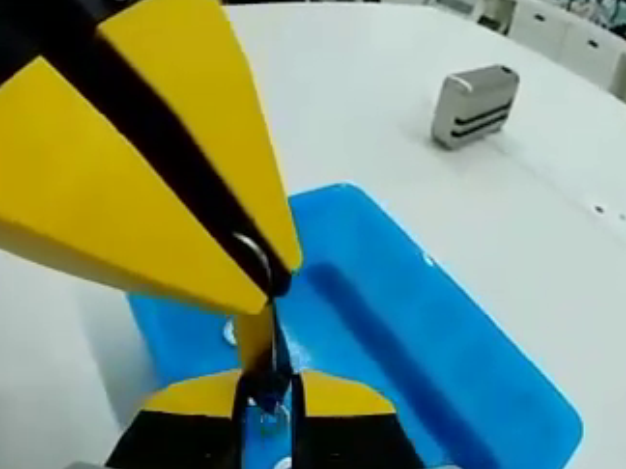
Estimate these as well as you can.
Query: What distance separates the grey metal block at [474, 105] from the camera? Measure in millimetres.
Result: Around 337 millimetres.
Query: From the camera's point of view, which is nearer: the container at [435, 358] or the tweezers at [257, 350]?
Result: The tweezers sits closer.
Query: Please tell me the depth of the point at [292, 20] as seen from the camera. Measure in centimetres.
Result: About 62.3 centimetres.
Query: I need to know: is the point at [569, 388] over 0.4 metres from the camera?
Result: No
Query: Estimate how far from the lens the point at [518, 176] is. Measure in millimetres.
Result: The point at [518, 176] sits about 353 millimetres away.
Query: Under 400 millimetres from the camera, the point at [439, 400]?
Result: Yes
